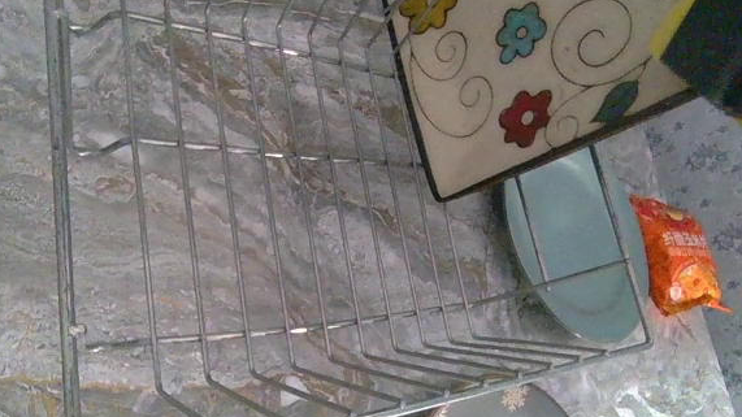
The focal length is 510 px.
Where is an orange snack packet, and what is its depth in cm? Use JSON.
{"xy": [677, 253], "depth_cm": 54.5}
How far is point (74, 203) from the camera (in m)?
0.276
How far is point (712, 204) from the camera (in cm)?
67.8
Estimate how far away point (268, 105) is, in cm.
36.2
